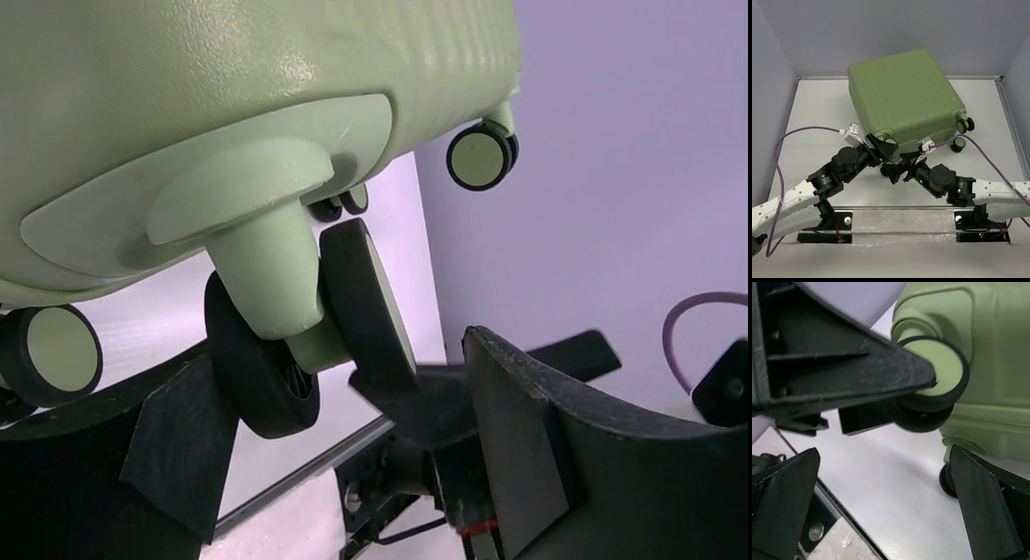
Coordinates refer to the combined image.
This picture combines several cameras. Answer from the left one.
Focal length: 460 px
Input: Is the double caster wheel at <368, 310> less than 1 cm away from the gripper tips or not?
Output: No.
